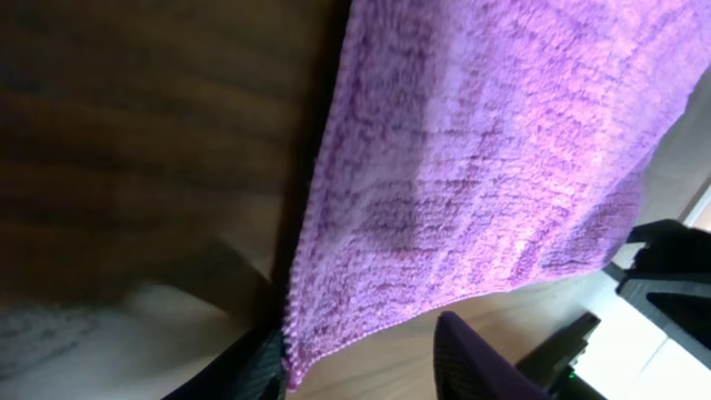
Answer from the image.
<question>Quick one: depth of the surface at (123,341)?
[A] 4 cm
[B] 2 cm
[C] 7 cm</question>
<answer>C</answer>
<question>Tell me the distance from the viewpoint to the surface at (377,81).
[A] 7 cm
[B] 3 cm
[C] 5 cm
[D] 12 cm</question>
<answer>A</answer>
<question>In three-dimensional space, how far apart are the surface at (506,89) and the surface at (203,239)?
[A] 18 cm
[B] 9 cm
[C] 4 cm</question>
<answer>B</answer>
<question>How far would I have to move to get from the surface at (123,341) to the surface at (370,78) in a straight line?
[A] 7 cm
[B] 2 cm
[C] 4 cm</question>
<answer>A</answer>
